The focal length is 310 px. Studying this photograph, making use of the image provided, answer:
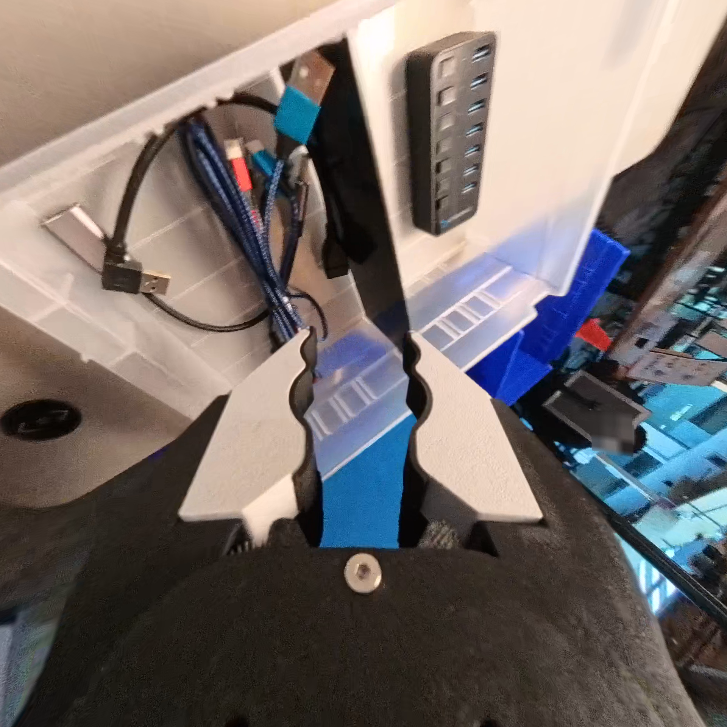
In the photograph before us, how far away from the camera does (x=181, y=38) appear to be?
130 mm

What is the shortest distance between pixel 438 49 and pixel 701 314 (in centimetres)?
561.2

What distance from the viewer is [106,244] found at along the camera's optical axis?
0.148 meters

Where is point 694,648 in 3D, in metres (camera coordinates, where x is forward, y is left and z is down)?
(3.780, -4.099, 3.526)

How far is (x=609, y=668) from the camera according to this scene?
0.042 metres

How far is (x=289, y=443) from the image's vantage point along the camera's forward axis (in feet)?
0.259

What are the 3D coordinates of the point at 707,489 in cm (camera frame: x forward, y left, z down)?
(474.9, -536.2, 195.5)

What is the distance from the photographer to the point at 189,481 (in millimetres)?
69

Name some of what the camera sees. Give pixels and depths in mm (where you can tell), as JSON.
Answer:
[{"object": "clear bin", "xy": [511, 118]}, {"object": "translucent box", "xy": [452, 338], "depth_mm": 265}]

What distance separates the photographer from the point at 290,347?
11.9cm

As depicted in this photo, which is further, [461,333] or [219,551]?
[461,333]

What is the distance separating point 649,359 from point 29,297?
111.94 inches

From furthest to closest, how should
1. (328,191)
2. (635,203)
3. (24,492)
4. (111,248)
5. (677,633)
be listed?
(677,633)
(635,203)
(24,492)
(328,191)
(111,248)

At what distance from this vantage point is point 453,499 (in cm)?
6.7

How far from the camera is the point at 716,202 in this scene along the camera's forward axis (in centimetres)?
112.4

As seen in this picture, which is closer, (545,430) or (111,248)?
(111,248)

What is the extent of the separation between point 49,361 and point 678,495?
742.8cm

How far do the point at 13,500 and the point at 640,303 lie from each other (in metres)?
2.139
